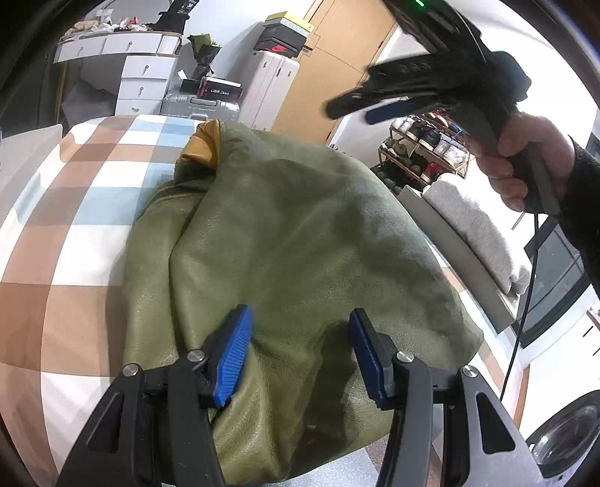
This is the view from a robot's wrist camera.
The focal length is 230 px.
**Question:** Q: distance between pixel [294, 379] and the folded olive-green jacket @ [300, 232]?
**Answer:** Approximately 8 cm

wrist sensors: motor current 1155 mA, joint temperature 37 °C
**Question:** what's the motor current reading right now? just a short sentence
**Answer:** the motor current is 1155 mA.

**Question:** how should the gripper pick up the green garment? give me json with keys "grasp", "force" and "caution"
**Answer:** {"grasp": "pinch a loose fold between both jaws", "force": "gentle but firm", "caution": "lift slowly so it doesn't slip, and avoid grabbing the sheet underneath"}

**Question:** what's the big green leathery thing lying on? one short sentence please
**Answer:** it's lying on a checkered cloth that looks like a bedsheet.

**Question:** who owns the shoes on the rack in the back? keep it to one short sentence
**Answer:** i can't tell who owns them from a photo.

